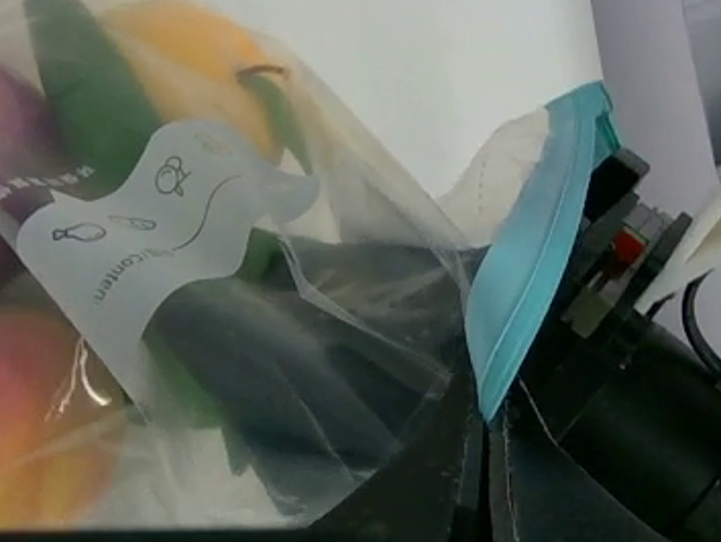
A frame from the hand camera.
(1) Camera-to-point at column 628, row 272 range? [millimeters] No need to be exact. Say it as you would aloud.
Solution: one hundred sixty-seven millimetres
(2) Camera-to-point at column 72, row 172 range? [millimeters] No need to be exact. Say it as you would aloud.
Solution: two hundred forty-three millimetres
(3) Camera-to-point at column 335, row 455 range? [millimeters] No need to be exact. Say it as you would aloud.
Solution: one hundred eighty-seven millimetres
